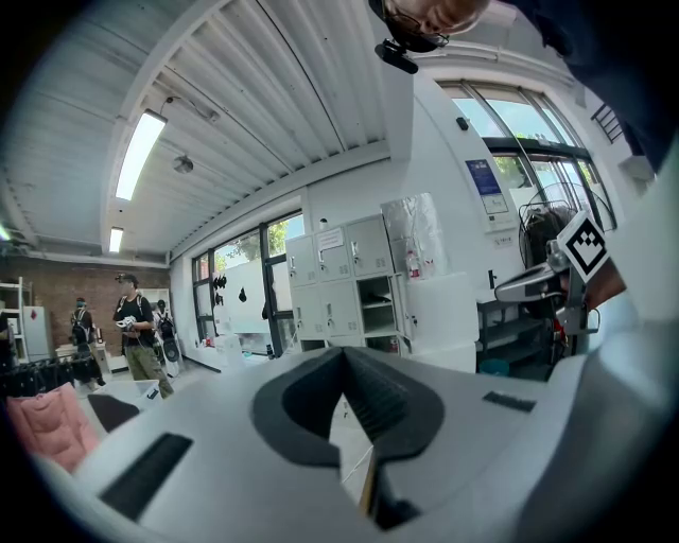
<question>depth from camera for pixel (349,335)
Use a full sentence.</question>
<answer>The camera is separated from pixel (349,335) by 120.4 cm.</answer>
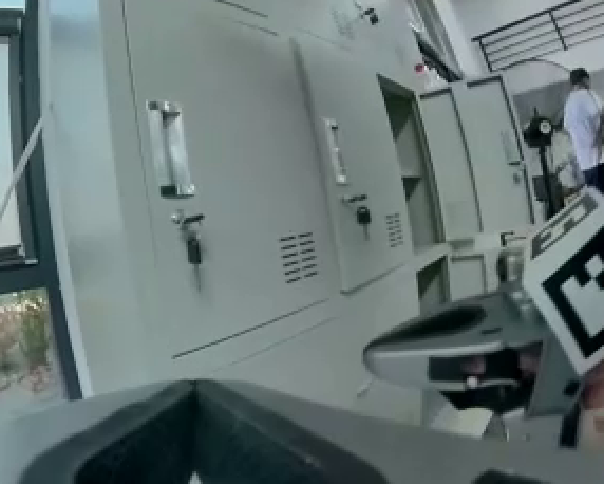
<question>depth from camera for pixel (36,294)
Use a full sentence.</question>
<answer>The camera is separated from pixel (36,294) by 63.9 cm.</answer>
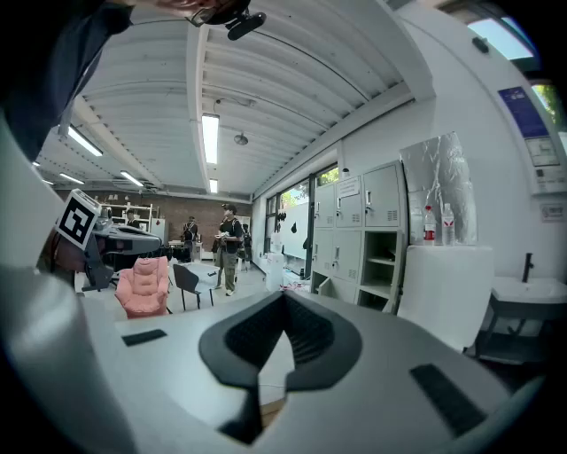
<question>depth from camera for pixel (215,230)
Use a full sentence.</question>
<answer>The camera is separated from pixel (215,230) by 481.0 cm.</answer>
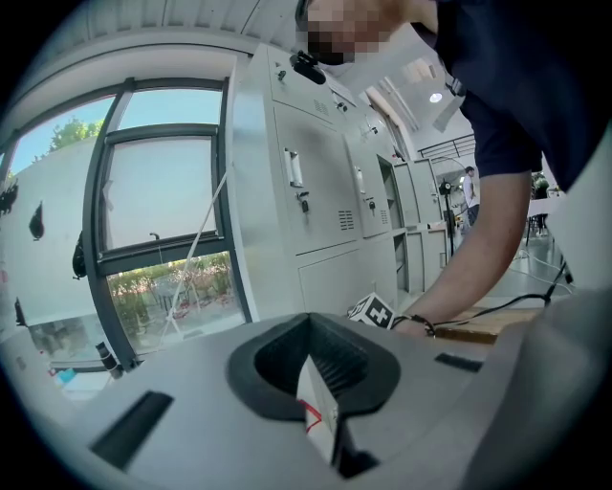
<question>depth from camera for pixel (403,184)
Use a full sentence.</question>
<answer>The camera is separated from pixel (403,184) by 75.8 cm.</answer>
